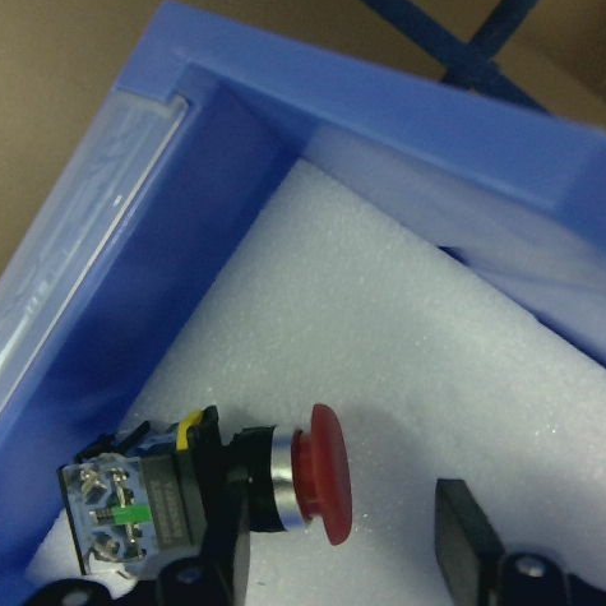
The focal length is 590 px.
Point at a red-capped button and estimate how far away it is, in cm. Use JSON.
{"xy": [318, 452], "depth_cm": 15.9}
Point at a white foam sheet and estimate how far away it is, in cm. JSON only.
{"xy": [334, 309], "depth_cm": 18.6}
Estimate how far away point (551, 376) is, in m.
0.184
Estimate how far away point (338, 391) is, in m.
0.188
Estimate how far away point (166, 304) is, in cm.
17.7
